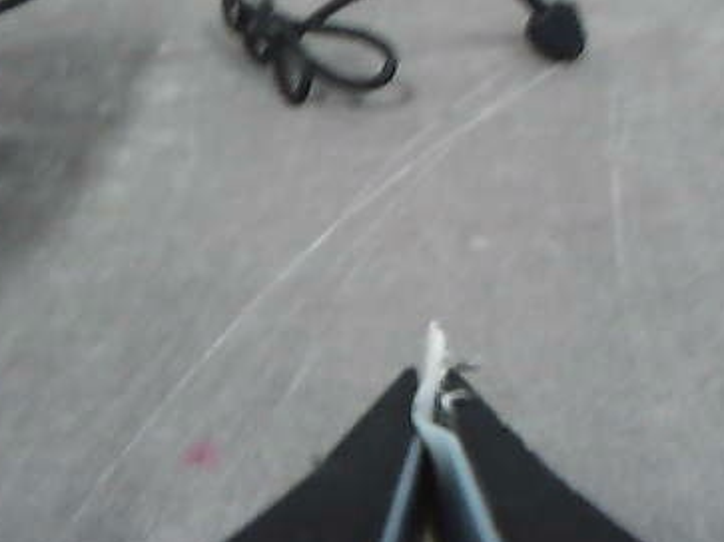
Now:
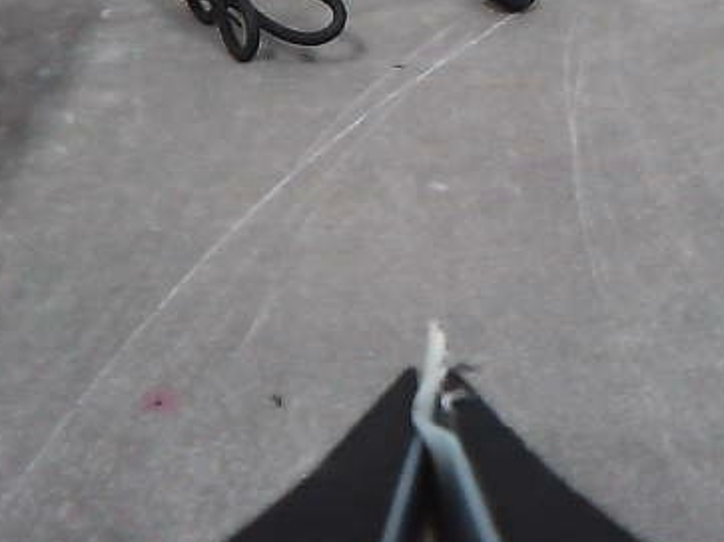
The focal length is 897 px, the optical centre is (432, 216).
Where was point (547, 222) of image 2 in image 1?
[587, 285]
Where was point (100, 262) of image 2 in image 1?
[149, 307]
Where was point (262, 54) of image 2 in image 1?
[313, 97]
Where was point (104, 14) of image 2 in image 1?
[163, 50]
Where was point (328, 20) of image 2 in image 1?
[379, 66]
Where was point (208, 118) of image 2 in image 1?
[258, 162]
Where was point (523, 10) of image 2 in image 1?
[571, 61]
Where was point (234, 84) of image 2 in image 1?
[285, 127]
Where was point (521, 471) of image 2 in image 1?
on the gripper
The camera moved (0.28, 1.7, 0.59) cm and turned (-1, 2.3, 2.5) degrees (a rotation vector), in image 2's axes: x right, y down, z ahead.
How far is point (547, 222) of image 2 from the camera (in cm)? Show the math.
Match in image 1: (587, 285)
Lens distortion: small
With the camera's turn undone = (587, 285) rotated by (1, -2.3, -2.5) degrees = (553, 263)
Parallax in y = 263 - 222 = 41 px
Pixels from centre = 263 - 216 = 47 px
Depth = (focal length * move down - pixels from centre * move ahead) / parallax = (897 * 1.7 - 47 * 0.59) / 41 = (1524.9 - 27.73) / 41 = 1497.17 / 41 = 36.5 cm
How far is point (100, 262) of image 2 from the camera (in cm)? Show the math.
Match in image 1: (149, 307)
Lens distortion: small
With the camera's turn undone = (149, 307) rotated by (1, -2.3, -2.5) degrees = (113, 306)
Parallax in y = 306 - 262 = 44 px
Pixels from centre = 306 - 216 = 90 px
Depth = (focal length * move down - pixels from centre * move ahead) / parallax = (897 * 1.7 - 90 * 0.59) / 44 = (1524.9 - 53.1) / 44 = 1471.8 / 44 = 33.4 cm
